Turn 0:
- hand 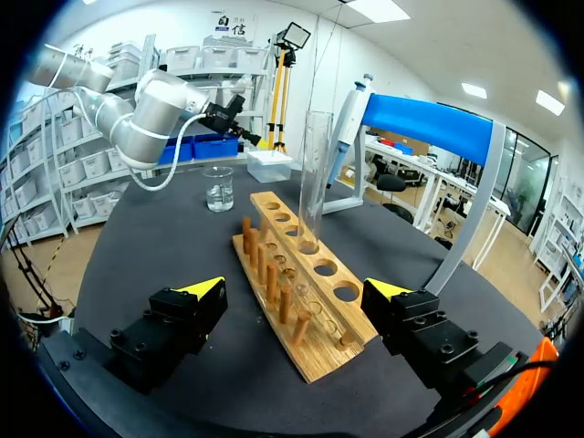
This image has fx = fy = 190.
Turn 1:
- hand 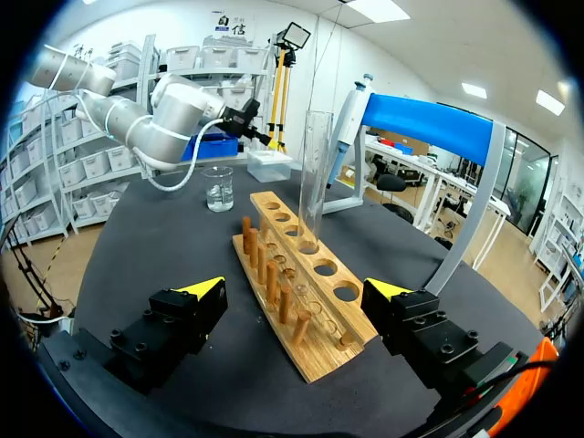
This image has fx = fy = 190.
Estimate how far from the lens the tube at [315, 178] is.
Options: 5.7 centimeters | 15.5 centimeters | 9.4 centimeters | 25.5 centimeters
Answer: 15.5 centimeters
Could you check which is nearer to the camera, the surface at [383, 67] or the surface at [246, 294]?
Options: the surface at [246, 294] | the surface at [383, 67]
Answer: the surface at [246, 294]
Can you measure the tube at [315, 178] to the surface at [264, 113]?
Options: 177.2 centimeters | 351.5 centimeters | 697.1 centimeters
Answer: 177.2 centimeters
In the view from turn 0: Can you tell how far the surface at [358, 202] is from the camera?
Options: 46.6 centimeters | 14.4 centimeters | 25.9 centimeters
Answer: 46.6 centimeters
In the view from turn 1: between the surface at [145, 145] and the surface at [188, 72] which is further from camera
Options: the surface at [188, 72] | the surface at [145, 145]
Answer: the surface at [188, 72]
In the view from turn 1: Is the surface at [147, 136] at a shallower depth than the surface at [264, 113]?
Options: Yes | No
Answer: Yes
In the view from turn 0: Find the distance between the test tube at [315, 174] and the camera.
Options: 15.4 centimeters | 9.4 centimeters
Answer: 15.4 centimeters
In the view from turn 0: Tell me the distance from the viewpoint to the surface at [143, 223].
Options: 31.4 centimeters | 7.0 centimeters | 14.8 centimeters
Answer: 31.4 centimeters
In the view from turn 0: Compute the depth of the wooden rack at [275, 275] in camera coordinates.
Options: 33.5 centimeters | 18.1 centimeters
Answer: 18.1 centimeters
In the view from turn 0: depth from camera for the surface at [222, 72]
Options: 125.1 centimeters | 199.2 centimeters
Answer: 125.1 centimeters
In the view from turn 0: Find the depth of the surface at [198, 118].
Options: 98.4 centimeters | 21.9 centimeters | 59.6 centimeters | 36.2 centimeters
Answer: 36.2 centimeters
